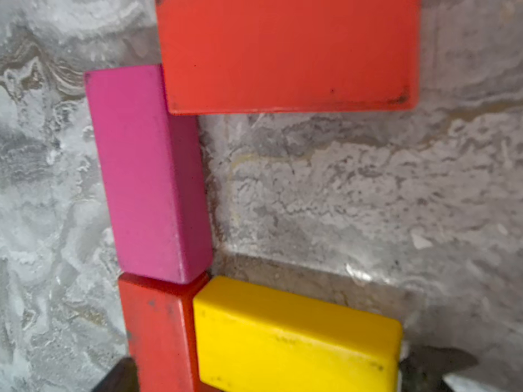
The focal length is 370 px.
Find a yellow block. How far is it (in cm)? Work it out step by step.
Pixel: (303, 356)
Edges: (196, 338), (395, 388)
Size in the image = √((395 − 196)² + (388 − 338)²) = 205 px
Physical size ≈ 5.9 cm
Distance = focal length × physical size / size in the image = 370 × 5.9 / 205 = 10.6 cm
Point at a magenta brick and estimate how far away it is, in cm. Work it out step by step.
Pixel: (147, 140)
Edges: (133, 66), (174, 282)
Size in the image = √((174 − 133)² + (282 − 66)²) = 220 px
Physical size ≈ 6.0 cm
Distance = focal length × physical size / size in the image = 370 × 6.0 / 220 = 10.1 cm
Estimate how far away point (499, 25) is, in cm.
7.6
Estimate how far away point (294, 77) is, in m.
0.081
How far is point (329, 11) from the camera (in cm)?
7.4
